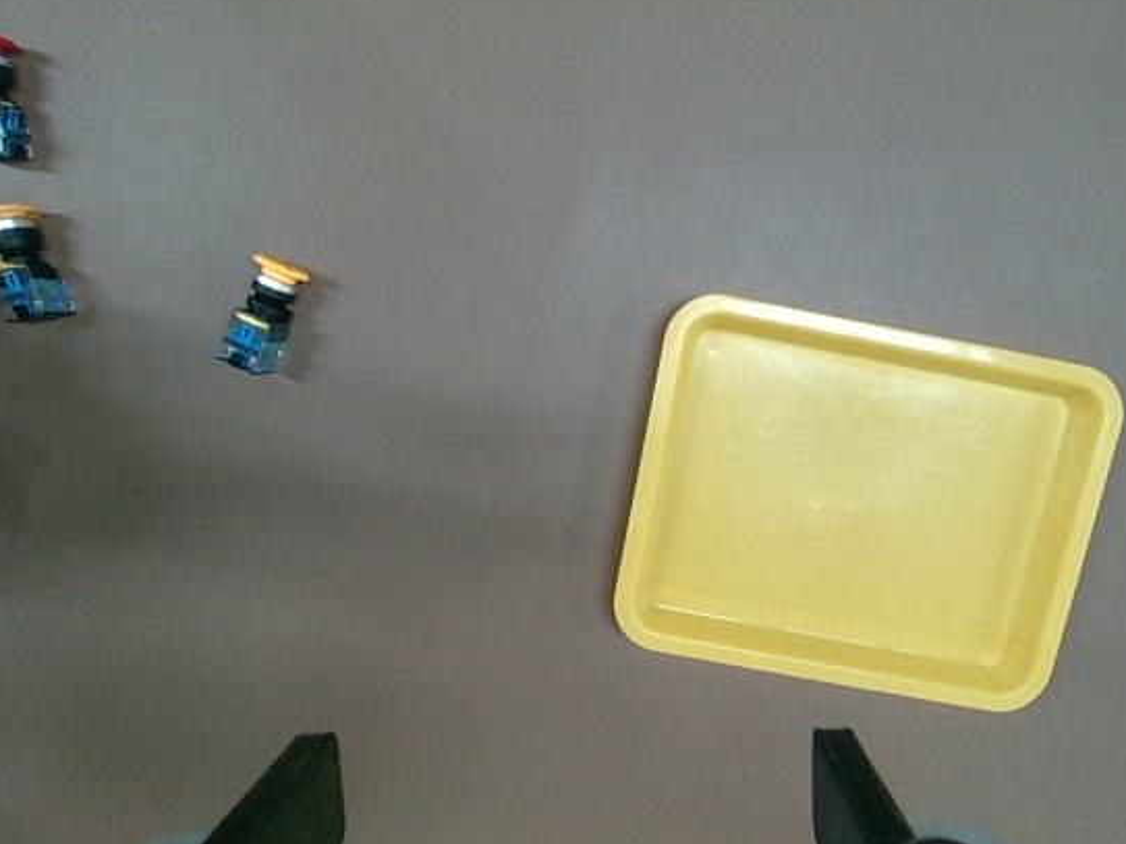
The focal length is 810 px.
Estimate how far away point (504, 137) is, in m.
0.567
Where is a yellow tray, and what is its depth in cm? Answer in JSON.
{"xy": [863, 511], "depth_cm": 60.6}
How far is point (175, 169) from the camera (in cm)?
57.2
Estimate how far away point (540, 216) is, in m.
0.576
